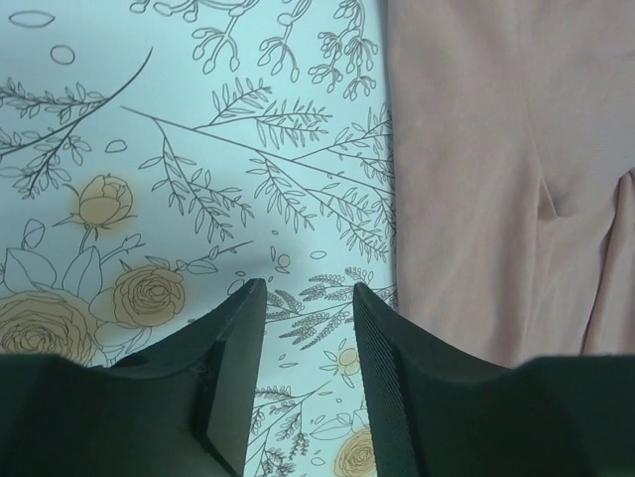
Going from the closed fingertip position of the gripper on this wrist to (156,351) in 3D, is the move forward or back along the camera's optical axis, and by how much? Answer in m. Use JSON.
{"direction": "back", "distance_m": 0.069}

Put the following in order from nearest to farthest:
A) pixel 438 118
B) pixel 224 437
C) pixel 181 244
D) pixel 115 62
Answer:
pixel 224 437, pixel 115 62, pixel 181 244, pixel 438 118

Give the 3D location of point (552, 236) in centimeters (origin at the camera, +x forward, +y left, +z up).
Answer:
(24.0, -15.1, 0.4)

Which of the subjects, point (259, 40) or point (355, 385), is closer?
point (259, 40)

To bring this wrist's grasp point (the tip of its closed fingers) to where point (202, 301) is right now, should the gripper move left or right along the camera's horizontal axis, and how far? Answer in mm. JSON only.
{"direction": "left", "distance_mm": 43}

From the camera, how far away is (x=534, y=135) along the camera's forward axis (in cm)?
20.1

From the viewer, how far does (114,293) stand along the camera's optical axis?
14.6cm

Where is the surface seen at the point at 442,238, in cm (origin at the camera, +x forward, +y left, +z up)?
(20.2, -6.9, 0.2)

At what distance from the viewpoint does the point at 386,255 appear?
193 millimetres

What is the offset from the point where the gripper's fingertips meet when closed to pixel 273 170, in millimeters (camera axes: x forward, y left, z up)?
(8, 13, 47)

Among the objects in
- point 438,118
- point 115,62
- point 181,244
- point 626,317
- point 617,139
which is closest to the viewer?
point 115,62

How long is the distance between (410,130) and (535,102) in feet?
0.247

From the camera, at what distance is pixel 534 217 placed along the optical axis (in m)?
0.221

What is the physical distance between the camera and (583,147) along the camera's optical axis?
21.7 centimetres

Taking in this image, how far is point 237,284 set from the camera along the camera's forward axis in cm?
16.5

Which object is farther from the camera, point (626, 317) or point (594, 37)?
point (626, 317)

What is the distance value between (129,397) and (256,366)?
0.087 meters

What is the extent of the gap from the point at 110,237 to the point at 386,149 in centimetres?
11.9

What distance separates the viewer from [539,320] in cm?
26.1

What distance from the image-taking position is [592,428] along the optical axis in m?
0.029

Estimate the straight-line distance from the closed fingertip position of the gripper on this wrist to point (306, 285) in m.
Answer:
0.030

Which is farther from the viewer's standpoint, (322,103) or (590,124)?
(590,124)

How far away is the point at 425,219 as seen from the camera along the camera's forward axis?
0.193 m

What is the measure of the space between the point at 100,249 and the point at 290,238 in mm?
73

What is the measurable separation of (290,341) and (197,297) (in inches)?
1.99

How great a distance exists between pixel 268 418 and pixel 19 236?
0.134 metres

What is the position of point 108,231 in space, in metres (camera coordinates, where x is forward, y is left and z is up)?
(0.139, 0.072, 0.004)
